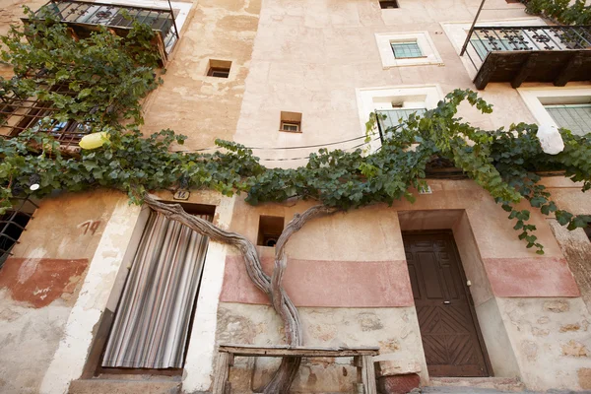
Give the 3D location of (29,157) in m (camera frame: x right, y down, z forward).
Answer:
(-3.56, -0.53, 4.19)

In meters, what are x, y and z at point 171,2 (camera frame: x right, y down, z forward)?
(-3.41, -5.36, 8.64)

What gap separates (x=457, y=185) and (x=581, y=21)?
5.72m

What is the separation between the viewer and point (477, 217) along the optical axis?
449cm

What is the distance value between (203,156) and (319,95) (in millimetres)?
2874

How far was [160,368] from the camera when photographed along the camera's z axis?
3.51 meters

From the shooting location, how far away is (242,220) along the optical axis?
176 inches

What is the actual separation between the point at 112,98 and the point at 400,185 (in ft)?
16.2

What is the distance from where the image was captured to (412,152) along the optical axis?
14.6ft

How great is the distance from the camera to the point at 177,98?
20.3ft

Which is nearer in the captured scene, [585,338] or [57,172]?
[585,338]

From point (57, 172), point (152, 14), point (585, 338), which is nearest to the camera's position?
point (585, 338)

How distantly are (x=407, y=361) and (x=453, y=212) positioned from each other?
2493 millimetres

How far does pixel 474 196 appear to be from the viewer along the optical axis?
4684mm

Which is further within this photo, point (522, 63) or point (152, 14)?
point (152, 14)

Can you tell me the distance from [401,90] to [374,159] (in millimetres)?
2767

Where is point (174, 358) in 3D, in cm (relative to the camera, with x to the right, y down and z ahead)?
(-137, 183, 356)

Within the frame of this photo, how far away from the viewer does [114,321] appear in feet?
12.3

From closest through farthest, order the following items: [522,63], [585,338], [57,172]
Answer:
[585,338] < [57,172] < [522,63]

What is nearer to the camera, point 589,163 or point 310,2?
point 589,163

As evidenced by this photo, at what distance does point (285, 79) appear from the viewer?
6.80m

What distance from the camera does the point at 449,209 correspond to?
15.2ft

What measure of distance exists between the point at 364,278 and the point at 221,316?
183 centimetres
